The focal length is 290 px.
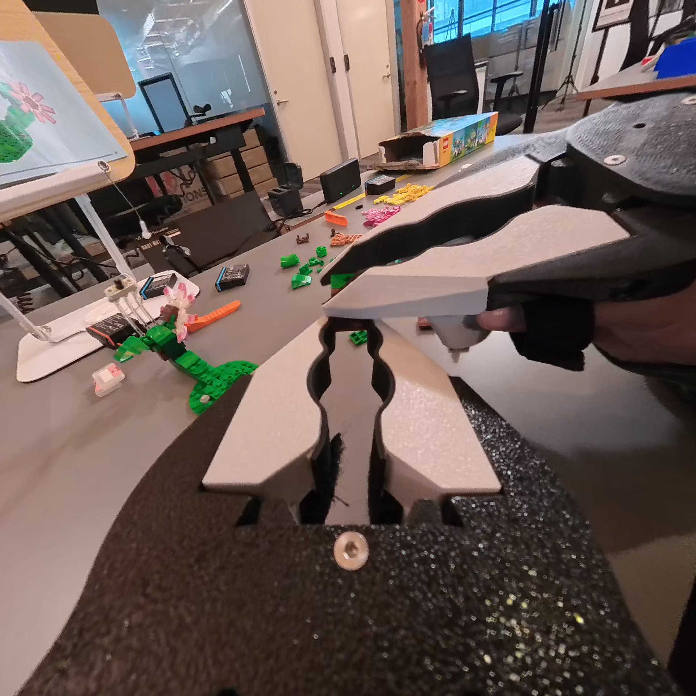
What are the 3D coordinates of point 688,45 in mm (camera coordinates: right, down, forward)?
(1357, -1204, 1164)

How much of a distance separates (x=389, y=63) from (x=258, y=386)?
19.652 ft

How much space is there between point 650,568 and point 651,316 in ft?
0.359

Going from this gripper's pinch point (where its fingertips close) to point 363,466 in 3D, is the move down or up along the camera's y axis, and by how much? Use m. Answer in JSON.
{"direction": "down", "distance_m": 0.090}

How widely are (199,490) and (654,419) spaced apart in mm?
240

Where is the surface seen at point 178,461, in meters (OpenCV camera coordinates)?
(-0.040, 0.027, 0.068)

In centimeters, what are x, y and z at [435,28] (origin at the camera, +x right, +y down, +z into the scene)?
(146.0, -531.2, 484.8)

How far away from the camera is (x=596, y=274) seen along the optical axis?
81 millimetres

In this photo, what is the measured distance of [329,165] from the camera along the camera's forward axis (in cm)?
434.2

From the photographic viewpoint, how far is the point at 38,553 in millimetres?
184

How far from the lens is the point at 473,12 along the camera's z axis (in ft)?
15.608

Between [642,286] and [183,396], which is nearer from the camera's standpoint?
[642,286]

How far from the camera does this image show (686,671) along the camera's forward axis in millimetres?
106

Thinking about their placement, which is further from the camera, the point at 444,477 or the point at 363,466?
the point at 363,466

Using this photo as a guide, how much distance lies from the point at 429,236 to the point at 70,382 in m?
0.399

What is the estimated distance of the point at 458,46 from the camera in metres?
2.229

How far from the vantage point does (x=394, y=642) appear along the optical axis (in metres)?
0.040

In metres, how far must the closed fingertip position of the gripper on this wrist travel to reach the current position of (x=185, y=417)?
0.183

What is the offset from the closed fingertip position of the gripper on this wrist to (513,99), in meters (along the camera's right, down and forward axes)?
(2.722, -4.087, 4.661)

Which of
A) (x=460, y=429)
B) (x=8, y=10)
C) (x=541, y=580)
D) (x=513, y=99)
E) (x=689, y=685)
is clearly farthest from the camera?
(x=513, y=99)

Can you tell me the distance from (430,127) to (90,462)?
3.130ft

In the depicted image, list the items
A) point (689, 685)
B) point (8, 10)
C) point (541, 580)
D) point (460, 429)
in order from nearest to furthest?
point (541, 580), point (460, 429), point (689, 685), point (8, 10)

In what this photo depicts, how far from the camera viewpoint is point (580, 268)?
84 millimetres

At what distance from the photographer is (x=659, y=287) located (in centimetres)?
8.1

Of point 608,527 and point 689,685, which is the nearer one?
point 689,685

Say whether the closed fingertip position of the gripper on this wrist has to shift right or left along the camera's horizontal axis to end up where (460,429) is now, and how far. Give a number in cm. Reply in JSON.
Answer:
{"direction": "right", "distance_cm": 2.9}

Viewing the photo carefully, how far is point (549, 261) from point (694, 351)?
0.279ft
